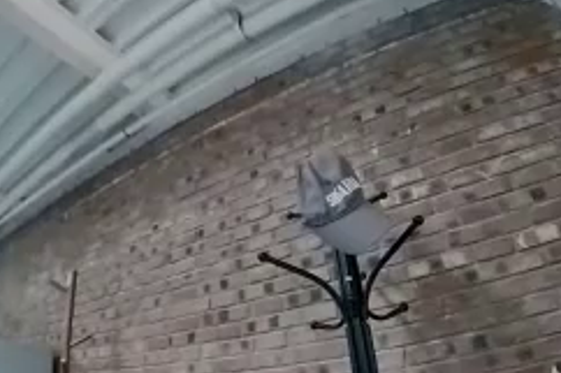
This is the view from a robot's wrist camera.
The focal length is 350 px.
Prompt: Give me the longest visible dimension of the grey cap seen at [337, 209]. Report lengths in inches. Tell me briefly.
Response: Roughly 8.4 in.

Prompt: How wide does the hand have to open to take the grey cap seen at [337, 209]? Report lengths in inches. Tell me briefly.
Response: Maybe 4.7 in.

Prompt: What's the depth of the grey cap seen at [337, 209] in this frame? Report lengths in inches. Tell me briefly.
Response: 25.4 in or so.

